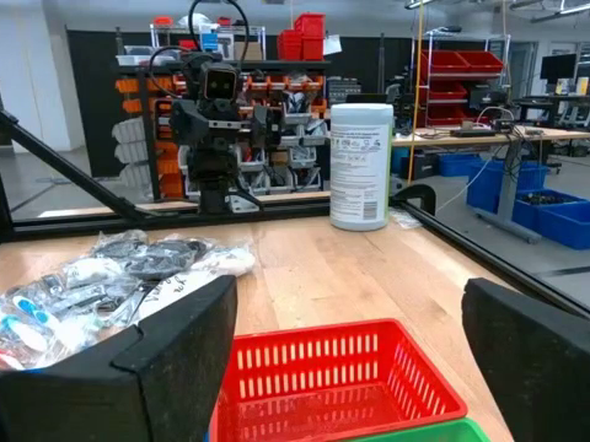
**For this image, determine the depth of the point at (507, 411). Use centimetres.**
8 cm.

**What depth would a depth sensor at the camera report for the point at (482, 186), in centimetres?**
325 cm.

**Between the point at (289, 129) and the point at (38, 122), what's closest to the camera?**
The point at (289, 129).

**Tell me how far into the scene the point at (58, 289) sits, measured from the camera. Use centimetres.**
49 cm.

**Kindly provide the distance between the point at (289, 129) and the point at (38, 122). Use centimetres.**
383 cm.

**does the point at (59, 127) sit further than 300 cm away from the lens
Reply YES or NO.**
YES.

